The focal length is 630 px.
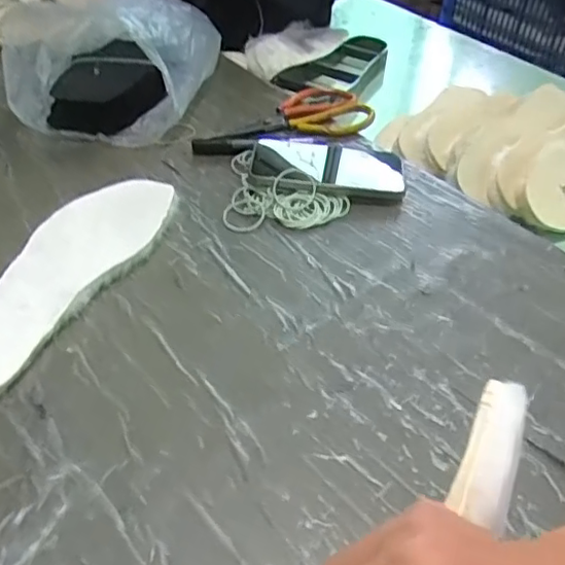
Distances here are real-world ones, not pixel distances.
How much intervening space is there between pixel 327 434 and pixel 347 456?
2.1cm

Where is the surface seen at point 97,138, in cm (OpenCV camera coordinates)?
(-20.6, -16.0, 71.6)

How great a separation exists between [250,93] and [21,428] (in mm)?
539

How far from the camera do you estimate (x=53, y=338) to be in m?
0.500

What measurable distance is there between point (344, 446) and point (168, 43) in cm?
51.9

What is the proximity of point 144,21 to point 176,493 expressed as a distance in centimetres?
54.0

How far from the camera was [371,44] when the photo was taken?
1.010 m

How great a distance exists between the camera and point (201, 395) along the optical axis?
1.509 ft

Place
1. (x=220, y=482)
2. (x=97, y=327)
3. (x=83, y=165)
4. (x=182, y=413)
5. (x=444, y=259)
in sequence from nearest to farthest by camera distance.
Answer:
(x=220, y=482) < (x=182, y=413) < (x=97, y=327) < (x=444, y=259) < (x=83, y=165)

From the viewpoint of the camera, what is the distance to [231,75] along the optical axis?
2.844 feet

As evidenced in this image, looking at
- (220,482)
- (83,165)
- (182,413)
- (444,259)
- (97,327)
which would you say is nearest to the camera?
(220,482)

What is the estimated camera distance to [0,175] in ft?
2.193

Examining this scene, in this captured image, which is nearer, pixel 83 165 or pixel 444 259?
pixel 444 259

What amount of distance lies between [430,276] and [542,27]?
1.446 m

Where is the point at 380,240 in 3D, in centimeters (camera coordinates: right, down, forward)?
(9.2, -4.0, 59.5)

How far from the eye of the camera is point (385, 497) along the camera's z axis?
1.314 ft

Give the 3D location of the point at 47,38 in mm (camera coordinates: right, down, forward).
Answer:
(-332, -346, 917)

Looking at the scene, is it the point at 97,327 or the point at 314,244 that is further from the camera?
the point at 314,244

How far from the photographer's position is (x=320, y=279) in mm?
556

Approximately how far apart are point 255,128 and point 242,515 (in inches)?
18.32

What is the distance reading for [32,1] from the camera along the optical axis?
0.993 metres

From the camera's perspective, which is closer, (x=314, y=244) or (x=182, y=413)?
(x=182, y=413)

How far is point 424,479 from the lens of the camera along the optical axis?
0.410m
